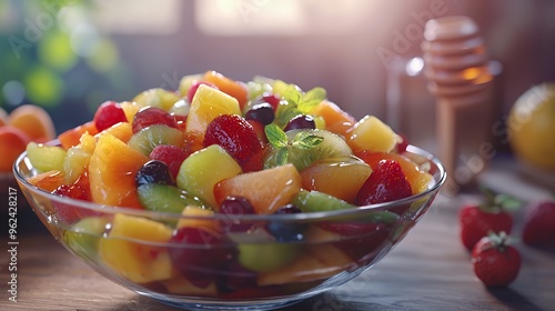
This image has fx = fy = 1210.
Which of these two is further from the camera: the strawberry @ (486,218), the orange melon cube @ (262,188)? strawberry
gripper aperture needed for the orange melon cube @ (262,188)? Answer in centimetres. 1.9
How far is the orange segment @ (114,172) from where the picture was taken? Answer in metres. 0.548
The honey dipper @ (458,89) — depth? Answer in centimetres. 83.0
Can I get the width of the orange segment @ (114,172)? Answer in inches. 1.1
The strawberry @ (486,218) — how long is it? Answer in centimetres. 3.7
